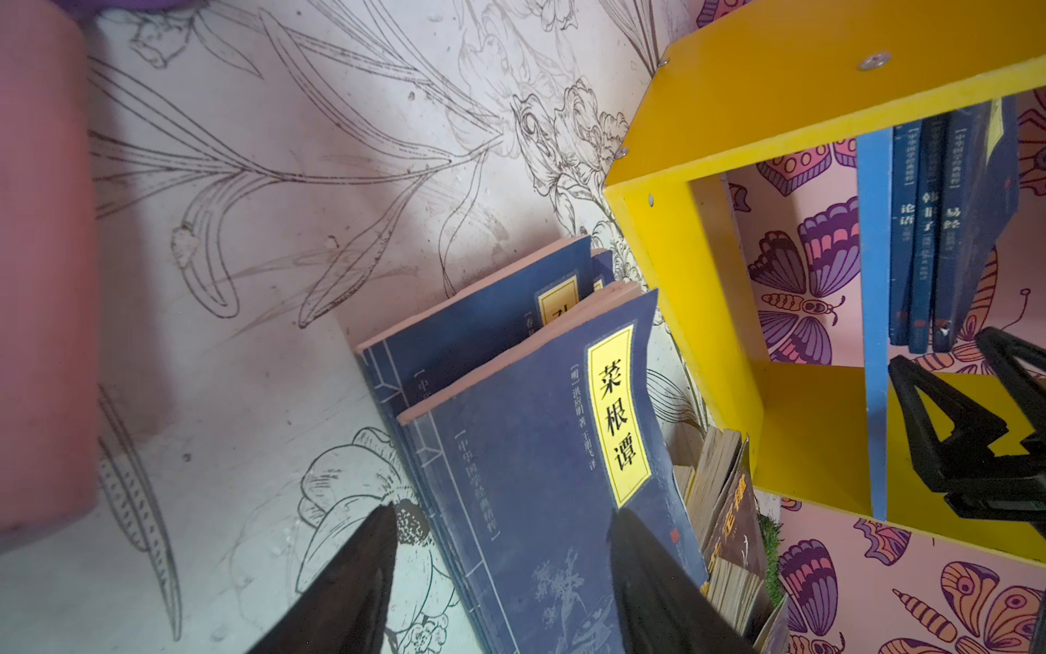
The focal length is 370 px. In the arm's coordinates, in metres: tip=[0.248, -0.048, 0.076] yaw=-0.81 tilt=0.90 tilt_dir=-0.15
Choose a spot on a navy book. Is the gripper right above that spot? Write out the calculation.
Navy book: pixel (535, 448)
Spot straight below the gripper: (370, 464)
Offset right in the picture: about 0.059 m
Offset up in the picture: about 0.000 m
Picture right, in the arm's axes = (cos(yaw), sin(yaw)) = (cos(-0.81), sin(-0.81)) = (0.689, -0.724)
Picture up, in the arm's axes = (-sin(yaw), cos(yaw)) = (0.724, 0.689)
Move = offset right * picture right + offset up * picture up = 0.059 * (0.689, -0.724) + 0.000 * (0.724, 0.689) = (0.041, -0.043) m
Target = tip + move = (0.248, -0.048) + (0.041, -0.043) = (0.289, -0.091) m
Length of the move = sqrt(0.041^2 + (-0.043)^2) = 0.059 m
Lined up (within 0.02 m)? 0.059 >= 0.02, so no
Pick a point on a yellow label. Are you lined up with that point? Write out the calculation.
Yellow label: pixel (622, 448)
Spot straight below the gripper: (370, 464)
Offset right in the picture: about 0.124 m
Offset up in the picture: about -0.012 m, after correcting for the viewing angle (in raw pixels, the point is above the landing spot)
Picture right, in the arm's axes = (cos(yaw), sin(yaw)) = (cos(-0.81), sin(-0.81)) = (0.689, -0.724)
Picture up, in the arm's axes = (-sin(yaw), cos(yaw)) = (0.724, 0.689)
Move = offset right * picture right + offset up * picture up = 0.124 * (0.689, -0.724) + (-0.012) * (0.724, 0.689) = (0.077, -0.098) m
Target = tip + move = (0.248, -0.048) + (0.077, -0.098) = (0.325, -0.146) m
Length of the move = sqrt(0.077^2 + (-0.098)^2) = 0.125 m
Lined up (within 0.02 m)? 0.125 >= 0.02, so no
